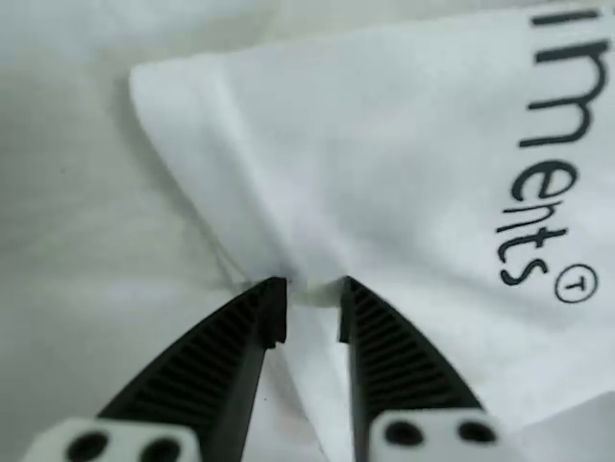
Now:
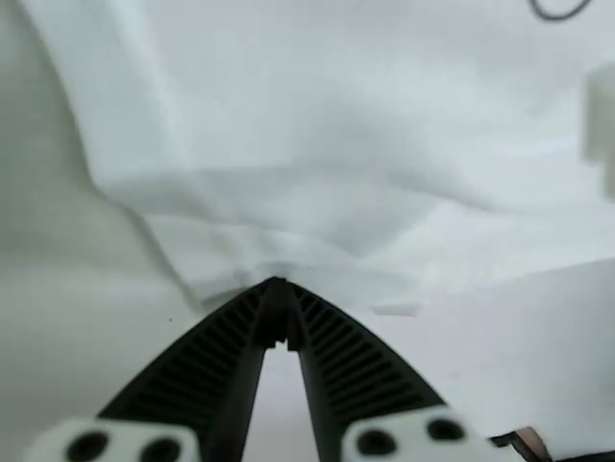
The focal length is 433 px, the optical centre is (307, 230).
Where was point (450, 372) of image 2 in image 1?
hidden
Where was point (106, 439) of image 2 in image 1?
on the gripper
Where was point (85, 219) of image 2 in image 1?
hidden
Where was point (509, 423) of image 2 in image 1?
out of view
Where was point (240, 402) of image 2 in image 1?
on the gripper
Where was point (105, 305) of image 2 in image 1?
hidden
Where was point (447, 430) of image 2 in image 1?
on the gripper
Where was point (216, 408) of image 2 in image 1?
on the gripper
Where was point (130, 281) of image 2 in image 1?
hidden
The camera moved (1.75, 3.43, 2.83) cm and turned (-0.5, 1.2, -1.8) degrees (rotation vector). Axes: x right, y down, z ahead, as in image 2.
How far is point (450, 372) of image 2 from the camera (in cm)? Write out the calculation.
Match in image 1: hidden, so can't triangulate
Depth: about 17.1 cm
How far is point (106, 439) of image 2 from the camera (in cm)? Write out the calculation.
Match in image 1: it moves with the camera, so can't triangulate
Depth: about 7.3 cm
